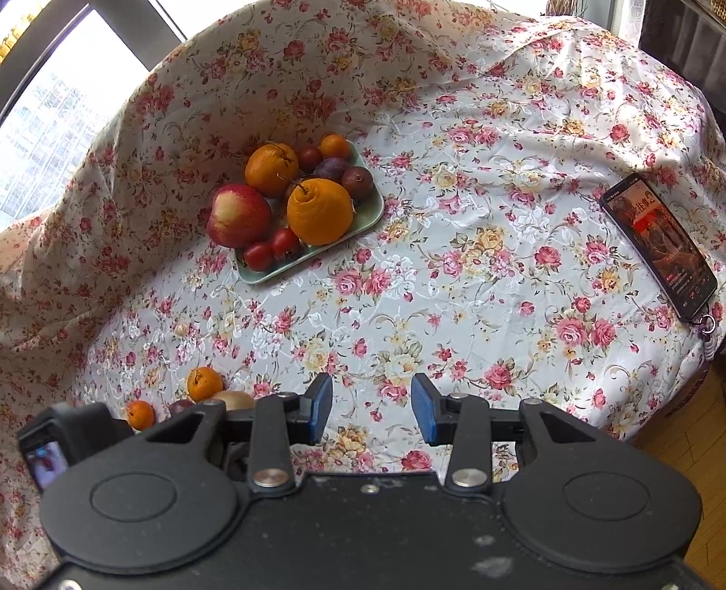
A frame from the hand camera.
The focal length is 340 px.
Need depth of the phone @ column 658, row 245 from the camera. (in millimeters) 256mm or so.
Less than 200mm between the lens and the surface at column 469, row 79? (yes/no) No
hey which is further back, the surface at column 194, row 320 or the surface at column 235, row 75 the surface at column 194, row 320
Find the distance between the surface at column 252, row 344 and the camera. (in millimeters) Its depth is about 355mm.
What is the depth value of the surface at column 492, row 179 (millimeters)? Estimated at 325mm.
